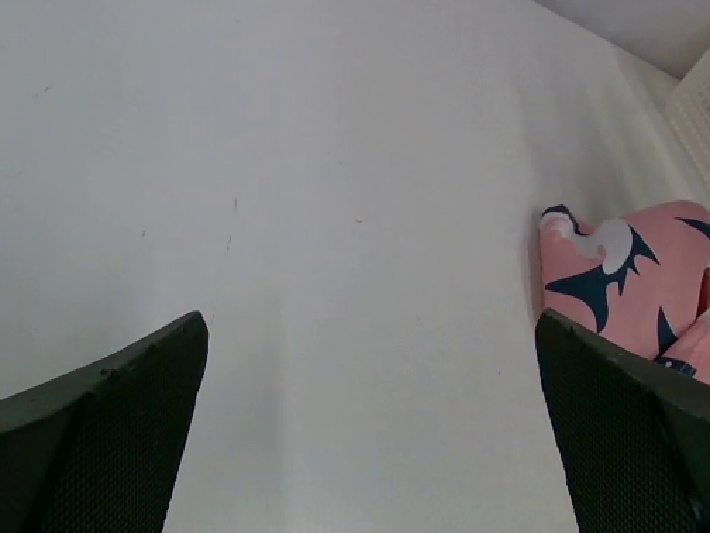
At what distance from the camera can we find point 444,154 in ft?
1.401

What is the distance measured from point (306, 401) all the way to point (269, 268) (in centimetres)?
7.4

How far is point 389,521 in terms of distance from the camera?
10.88 inches

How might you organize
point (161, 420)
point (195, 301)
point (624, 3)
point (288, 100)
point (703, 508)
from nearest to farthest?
point (703, 508)
point (161, 420)
point (195, 301)
point (288, 100)
point (624, 3)

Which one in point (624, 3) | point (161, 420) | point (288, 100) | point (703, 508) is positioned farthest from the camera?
point (624, 3)

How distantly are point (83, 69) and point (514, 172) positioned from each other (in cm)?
32.9

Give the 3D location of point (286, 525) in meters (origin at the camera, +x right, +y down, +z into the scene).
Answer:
(-0.031, 0.117, 0.251)

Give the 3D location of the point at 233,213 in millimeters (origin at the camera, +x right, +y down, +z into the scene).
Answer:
(-68, -30, 309)

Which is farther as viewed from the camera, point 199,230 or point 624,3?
point 624,3

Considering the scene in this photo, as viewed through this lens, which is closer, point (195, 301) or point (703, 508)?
point (703, 508)

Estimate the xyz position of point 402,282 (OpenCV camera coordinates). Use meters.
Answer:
(0.030, 0.010, 0.348)

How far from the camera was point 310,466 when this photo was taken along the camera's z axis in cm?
26.9

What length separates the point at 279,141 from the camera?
349 millimetres

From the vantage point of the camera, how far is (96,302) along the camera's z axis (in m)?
0.254

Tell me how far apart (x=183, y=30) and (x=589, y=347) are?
0.331 meters

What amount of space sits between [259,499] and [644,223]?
1.107 ft

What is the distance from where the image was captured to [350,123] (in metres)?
0.388

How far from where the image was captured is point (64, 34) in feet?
1.007

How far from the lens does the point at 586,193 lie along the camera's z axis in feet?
1.671

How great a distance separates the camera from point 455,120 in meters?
0.454

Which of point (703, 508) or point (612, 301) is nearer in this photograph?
point (703, 508)

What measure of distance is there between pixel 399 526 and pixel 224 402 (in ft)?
0.355

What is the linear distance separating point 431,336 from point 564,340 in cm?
21.5
